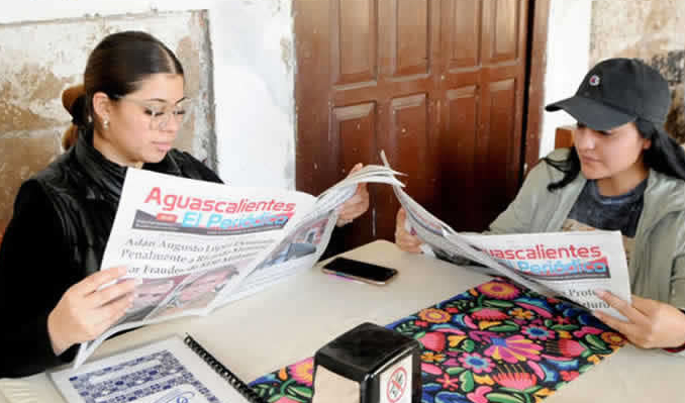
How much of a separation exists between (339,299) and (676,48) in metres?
3.54

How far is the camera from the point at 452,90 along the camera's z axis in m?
2.76

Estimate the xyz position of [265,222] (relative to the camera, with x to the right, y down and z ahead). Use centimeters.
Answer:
(-12, 3, 107)

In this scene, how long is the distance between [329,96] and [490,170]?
1.06 meters

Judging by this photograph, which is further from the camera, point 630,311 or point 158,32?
point 158,32

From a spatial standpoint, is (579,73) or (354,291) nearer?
(354,291)

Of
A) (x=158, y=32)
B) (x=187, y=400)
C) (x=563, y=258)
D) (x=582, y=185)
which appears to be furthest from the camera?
(x=158, y=32)

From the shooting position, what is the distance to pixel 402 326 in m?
1.08

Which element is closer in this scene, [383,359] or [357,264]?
[383,359]

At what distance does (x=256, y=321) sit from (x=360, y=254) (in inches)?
14.5

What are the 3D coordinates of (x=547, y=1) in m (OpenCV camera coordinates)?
(0.92, -0.90, 3.02)

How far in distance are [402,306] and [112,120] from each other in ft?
2.00

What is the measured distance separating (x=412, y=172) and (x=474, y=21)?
693 millimetres

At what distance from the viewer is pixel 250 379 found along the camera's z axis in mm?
933

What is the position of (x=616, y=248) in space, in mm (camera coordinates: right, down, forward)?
(401, 70, 970)

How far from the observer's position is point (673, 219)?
49.6 inches

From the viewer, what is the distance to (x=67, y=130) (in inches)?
62.9

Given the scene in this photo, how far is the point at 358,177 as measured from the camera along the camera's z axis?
1.15m

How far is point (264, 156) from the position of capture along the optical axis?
2.12m

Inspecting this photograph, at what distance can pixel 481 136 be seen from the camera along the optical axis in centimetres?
294

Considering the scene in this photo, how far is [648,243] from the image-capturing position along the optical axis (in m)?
1.31

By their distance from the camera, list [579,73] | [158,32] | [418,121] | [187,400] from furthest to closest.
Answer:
[579,73] > [418,121] > [158,32] > [187,400]

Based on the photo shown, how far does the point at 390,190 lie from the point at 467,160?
495mm
